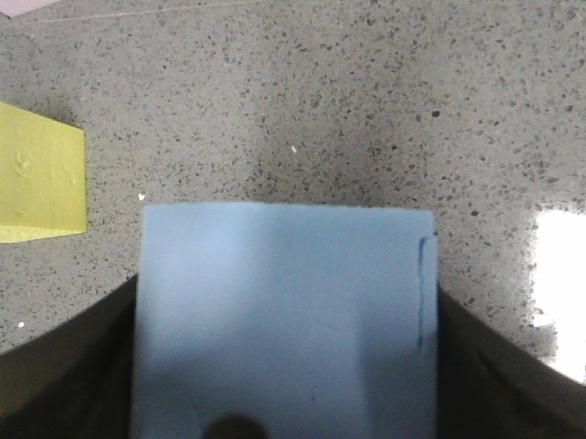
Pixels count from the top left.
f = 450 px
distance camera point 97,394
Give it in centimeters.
7.7 centimeters
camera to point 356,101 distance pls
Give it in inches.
8.4 inches
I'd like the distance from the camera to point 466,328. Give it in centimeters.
8.7 centimeters
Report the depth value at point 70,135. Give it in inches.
10.2 inches
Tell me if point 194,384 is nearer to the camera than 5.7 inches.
yes
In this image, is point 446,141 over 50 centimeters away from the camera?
no
